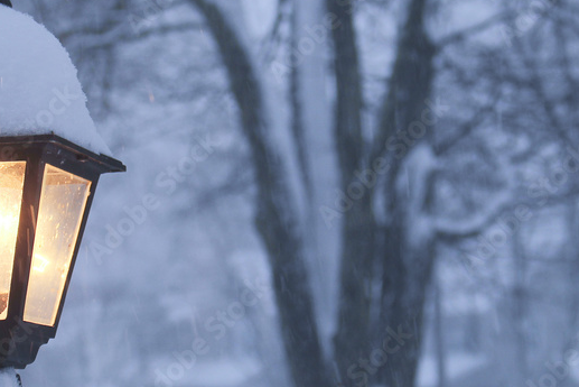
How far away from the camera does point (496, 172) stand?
10.7 metres

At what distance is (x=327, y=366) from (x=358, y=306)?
1.71ft

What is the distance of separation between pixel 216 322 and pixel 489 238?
2246 centimetres

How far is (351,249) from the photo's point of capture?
861 centimetres

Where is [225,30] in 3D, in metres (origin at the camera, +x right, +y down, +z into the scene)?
(-0.50, -1.27, 8.66)

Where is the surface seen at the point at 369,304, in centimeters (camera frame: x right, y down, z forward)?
(62, 86, 861)

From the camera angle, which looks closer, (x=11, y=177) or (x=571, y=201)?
(x=11, y=177)

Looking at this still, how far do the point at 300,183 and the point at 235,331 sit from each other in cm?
4035

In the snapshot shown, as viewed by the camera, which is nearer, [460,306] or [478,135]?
[478,135]

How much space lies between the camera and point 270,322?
36.3 m

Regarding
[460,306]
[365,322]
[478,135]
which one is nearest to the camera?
[365,322]

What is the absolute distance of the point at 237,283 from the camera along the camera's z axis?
3474cm

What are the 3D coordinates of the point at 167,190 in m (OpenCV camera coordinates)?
(-2.10, -0.06, 18.90)

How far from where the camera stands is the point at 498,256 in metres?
10.2

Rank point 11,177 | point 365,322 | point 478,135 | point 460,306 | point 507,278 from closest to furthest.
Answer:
point 11,177
point 365,322
point 478,135
point 507,278
point 460,306

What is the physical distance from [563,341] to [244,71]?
3580 centimetres

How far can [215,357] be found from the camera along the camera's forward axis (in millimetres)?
51531

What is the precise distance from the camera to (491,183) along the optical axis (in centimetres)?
1071

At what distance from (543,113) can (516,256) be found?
50.6 inches

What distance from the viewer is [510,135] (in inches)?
409

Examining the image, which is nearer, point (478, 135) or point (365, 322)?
point (365, 322)

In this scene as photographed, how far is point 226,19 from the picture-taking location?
8.66m

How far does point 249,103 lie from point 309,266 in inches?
53.9
